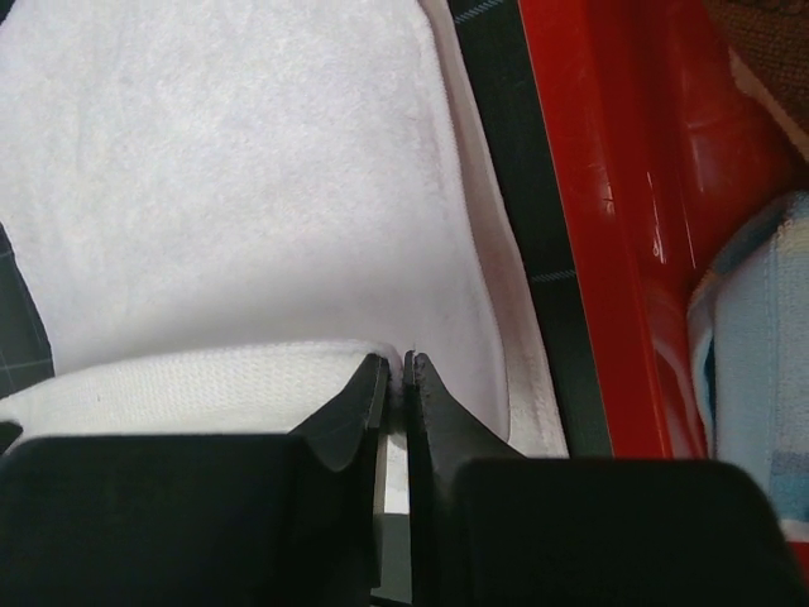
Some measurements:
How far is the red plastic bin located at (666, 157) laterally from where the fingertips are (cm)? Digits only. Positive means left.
-8.8
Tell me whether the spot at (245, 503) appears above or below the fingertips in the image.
Below.
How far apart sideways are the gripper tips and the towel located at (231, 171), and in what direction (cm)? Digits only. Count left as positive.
9.1
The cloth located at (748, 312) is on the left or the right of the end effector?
right
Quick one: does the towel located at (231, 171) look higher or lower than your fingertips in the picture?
Higher.
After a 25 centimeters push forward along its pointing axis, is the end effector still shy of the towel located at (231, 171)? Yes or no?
No.
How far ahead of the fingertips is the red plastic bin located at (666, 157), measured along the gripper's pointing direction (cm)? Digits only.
5.9
